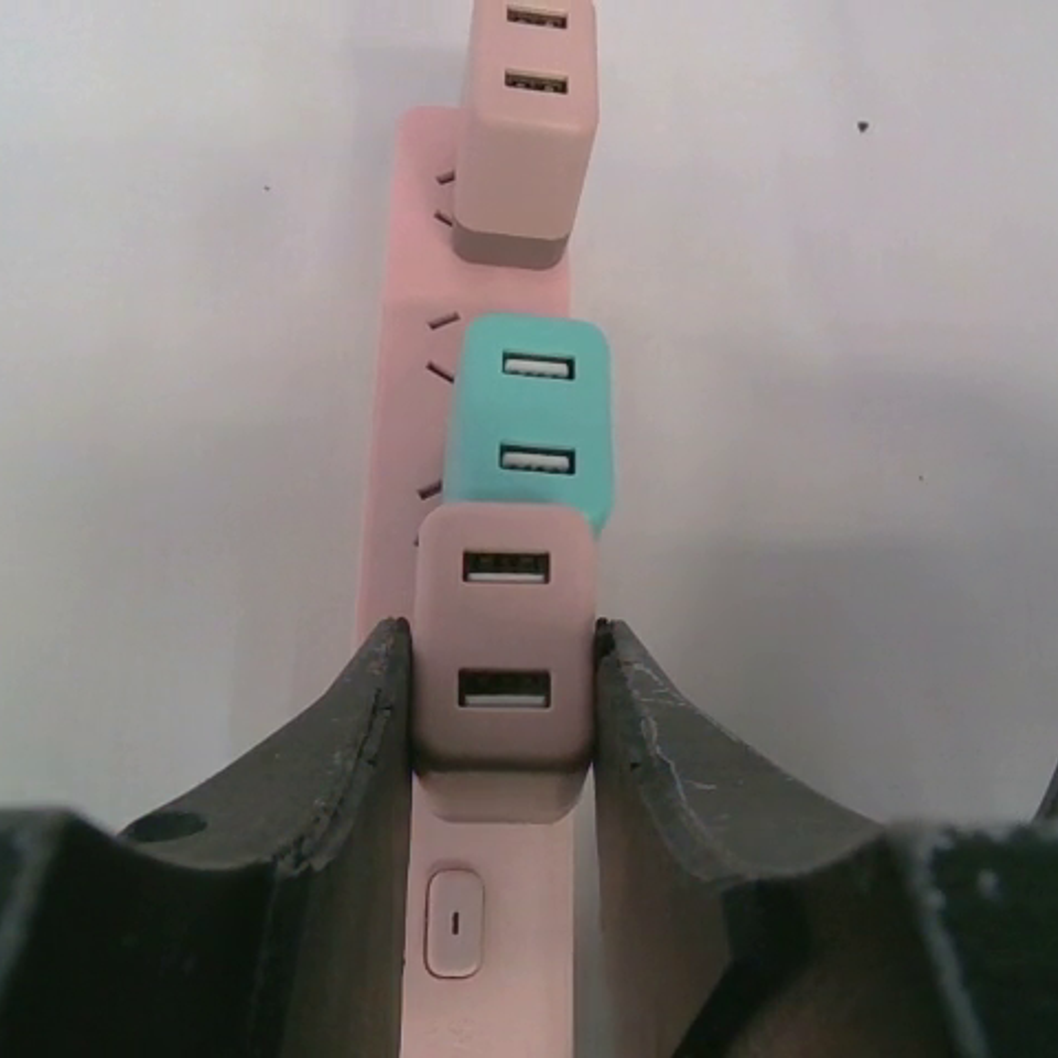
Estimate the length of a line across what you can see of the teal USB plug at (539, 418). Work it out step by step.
Real size ≈ 2.6 cm
Endpoints: (452, 408), (612, 428)
Size in pixels = √((612 − 452)² + (428 − 408)²) = 161 px
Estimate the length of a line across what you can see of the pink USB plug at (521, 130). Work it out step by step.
Real size ≈ 2.5 cm
Endpoints: (465, 125), (594, 138)
Size in pixels = √((594 − 465)² + (138 − 125)²) = 130 px
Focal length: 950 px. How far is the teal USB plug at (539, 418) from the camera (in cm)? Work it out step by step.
Distance = focal length × real size ÷ size in pixels = 950 × 2.6 ÷ 161 = 15.3 cm
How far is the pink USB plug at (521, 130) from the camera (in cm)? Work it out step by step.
Distance = focal length × real size ÷ size in pixels = 950 × 2.5 ÷ 130 = 18.3 cm
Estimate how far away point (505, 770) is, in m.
0.13
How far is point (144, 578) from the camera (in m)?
0.21
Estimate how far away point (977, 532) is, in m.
0.25
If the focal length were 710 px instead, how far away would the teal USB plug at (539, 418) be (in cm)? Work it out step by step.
Distance = focal length × real size ÷ size in pixels = 710 × 2.6 ÷ 161 = 11.5 cm
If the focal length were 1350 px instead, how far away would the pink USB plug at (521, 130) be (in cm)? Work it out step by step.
Distance = focal length × real size ÷ size in pixels = 1350 × 2.5 ÷ 130 = 26.0 cm
